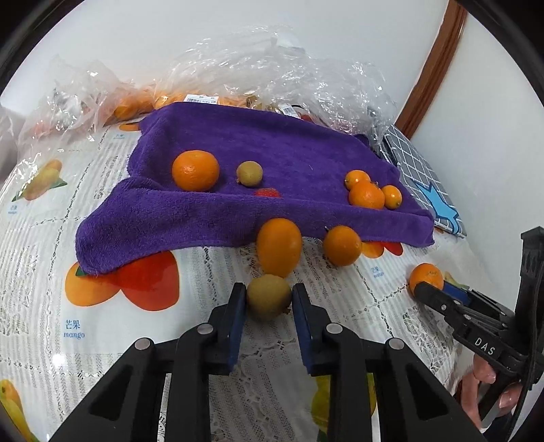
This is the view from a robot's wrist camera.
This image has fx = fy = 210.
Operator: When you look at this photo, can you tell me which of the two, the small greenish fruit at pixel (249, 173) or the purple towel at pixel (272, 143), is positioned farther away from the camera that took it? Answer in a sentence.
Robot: Between the small greenish fruit at pixel (249, 173) and the purple towel at pixel (272, 143), the one lying at greater depth is the purple towel.
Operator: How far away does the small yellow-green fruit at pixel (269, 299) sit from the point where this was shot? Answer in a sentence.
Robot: Relative to the camera, the small yellow-green fruit at pixel (269, 299) sits at a depth of 10.9 cm.
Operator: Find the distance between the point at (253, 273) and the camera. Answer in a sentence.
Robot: Relative to the camera, the point at (253, 273) sits at a depth of 14.3 cm.
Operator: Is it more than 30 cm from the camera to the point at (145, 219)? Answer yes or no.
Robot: no
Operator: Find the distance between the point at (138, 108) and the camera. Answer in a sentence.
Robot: In camera coordinates, the point at (138, 108) has a depth of 24.9 cm.
